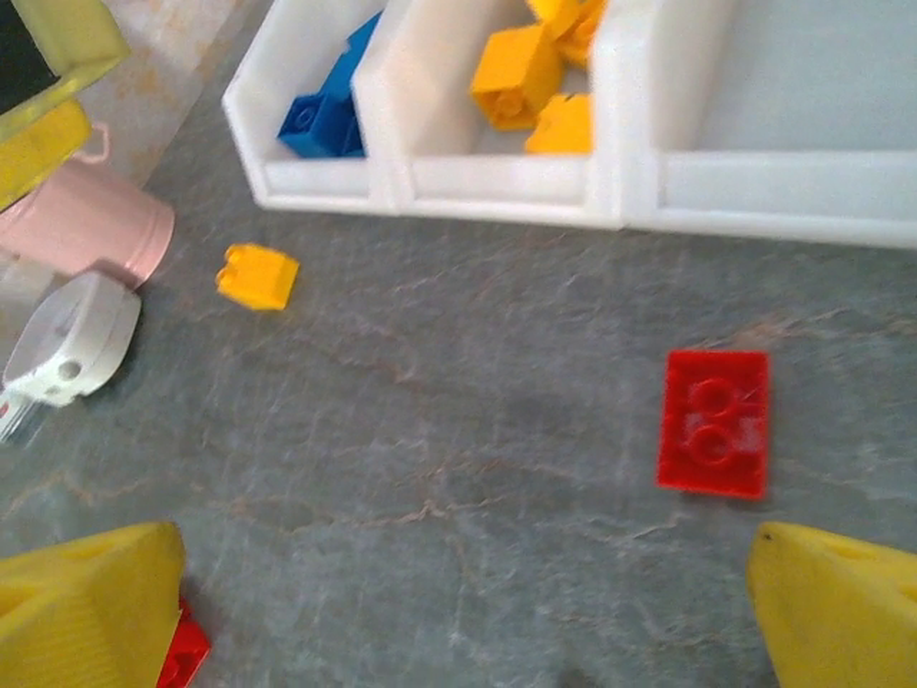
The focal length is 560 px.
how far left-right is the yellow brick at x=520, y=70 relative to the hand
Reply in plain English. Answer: About 2.7 centimeters right.
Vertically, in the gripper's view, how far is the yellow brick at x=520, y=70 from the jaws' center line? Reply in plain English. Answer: Should be 7.1 centimeters up.
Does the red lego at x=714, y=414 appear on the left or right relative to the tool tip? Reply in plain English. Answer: Hmm, right.
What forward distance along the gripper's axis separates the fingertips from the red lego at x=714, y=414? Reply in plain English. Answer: 8.7 centimeters forward.
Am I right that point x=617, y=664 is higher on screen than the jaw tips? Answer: No.
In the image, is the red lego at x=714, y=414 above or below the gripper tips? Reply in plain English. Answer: In the image, the red lego at x=714, y=414 is above the gripper tips.
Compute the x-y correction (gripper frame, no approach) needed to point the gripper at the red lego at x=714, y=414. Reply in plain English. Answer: Move the gripper 8.3 centimeters right and 3.1 centimeters down.
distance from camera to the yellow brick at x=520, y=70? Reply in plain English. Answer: Maybe 27.3 centimeters.
